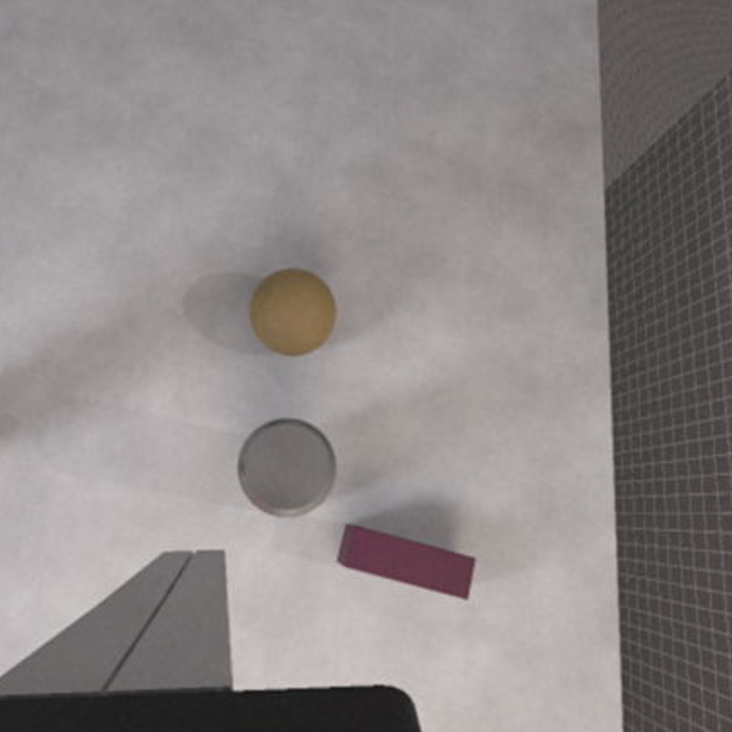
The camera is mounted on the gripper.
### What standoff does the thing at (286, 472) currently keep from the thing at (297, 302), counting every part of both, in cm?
6.4 cm

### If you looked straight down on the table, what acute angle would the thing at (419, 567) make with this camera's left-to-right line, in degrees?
14 deg

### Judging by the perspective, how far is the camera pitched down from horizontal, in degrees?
72 deg

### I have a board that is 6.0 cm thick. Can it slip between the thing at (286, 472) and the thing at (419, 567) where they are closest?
no

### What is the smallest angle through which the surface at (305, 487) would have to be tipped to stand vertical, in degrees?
90 deg

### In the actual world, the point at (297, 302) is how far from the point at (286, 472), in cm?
14.0 cm

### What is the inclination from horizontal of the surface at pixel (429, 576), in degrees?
0 deg

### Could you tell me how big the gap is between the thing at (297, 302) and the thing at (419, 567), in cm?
12.8 cm

